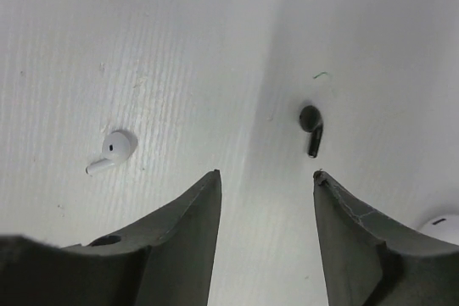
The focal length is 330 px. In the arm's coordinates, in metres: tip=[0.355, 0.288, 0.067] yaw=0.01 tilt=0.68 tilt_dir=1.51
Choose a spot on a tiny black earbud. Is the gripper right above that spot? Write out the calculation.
Tiny black earbud: at (310, 115)
Where the gripper would land: (262, 149)
Error right in the picture ≈ 0.028 m
Error up in the picture ≈ 0.021 m
Picture right, in the arm's axes = (cos(yaw), sin(yaw)) = (cos(0.01), sin(0.01)) = (1.000, 0.010)
Picture up, in the arm's axes = (-sin(yaw), cos(yaw)) = (-0.010, 1.000)
Move = error right · picture right + error up · picture up = 0.028 · (1.000, 0.010) + 0.021 · (-0.010, 1.000) = (0.028, 0.021) m
Target = tip + move = (0.355, 0.288) + (0.028, 0.021) = (0.383, 0.309) m
Length of the move = √(0.028² + 0.021²) = 0.035 m
Lined up (within 0.02 m)? 0.035 ≥ 0.02, so no
